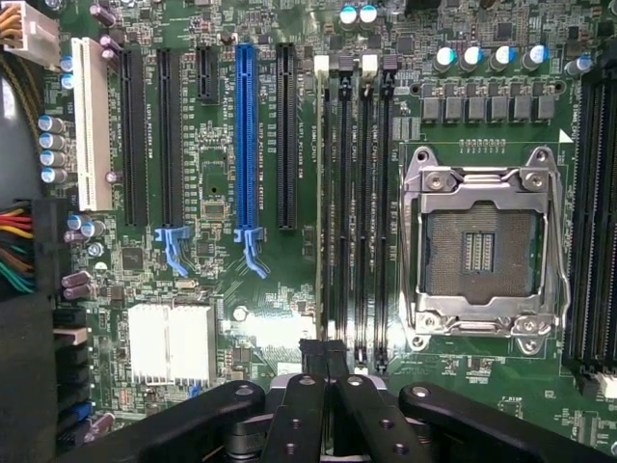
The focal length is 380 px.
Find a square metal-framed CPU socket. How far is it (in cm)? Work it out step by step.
Position in the image: (480, 248)
Endpoints: (484, 167), (484, 336)
Span in the image = 336 - 167 = 169 px
Actual span ~ 8.4 cm
Distance = focal length * actual span / span in the image = 380 * 8.4 / 169 = 18.9 cm
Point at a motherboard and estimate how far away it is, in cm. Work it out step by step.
Position in the image: (283, 173)
Endpoints: (67, 226), (593, 226)
Span in the image = 593 - 67 = 526 px
Actual span ~ 26.7 cm
Distance = focal length * actual span / span in the image = 380 * 26.7 / 526 = 19.3 cm
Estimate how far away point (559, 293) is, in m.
0.18
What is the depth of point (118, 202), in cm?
20.7
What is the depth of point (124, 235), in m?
0.21
